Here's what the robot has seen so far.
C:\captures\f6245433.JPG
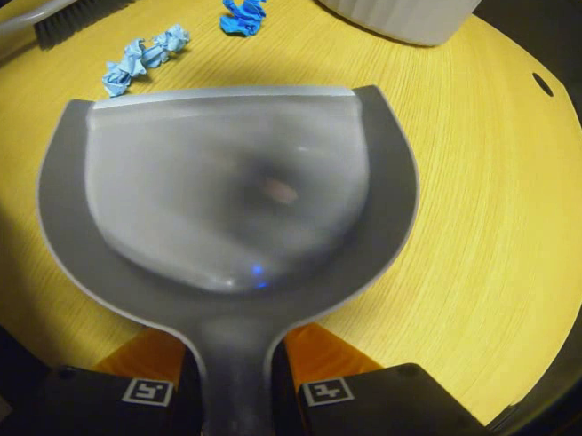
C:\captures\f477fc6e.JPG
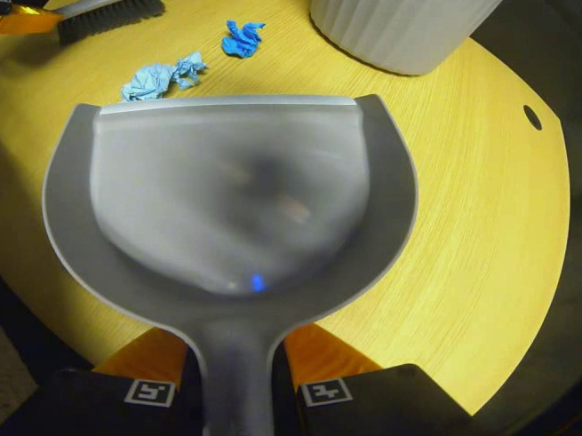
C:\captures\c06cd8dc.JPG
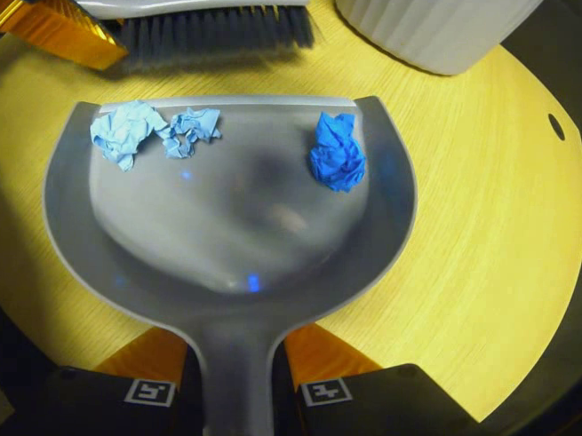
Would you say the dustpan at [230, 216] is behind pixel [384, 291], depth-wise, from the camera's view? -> No
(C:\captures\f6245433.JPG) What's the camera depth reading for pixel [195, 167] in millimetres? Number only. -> 160
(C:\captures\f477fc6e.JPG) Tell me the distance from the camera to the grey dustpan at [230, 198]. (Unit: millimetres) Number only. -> 162
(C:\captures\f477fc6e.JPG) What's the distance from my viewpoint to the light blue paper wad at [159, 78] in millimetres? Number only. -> 212
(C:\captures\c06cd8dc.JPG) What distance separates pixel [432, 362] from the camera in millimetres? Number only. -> 204
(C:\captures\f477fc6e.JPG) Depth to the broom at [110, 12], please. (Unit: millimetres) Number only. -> 209
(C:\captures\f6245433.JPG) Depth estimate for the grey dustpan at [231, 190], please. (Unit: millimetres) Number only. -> 163
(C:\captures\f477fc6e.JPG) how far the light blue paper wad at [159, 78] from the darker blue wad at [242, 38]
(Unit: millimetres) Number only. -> 102
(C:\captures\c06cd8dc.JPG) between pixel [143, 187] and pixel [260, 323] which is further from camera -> pixel [143, 187]
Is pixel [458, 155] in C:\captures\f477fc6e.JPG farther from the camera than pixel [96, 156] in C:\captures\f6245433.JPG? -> Yes
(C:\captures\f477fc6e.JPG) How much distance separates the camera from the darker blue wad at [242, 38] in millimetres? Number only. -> 236
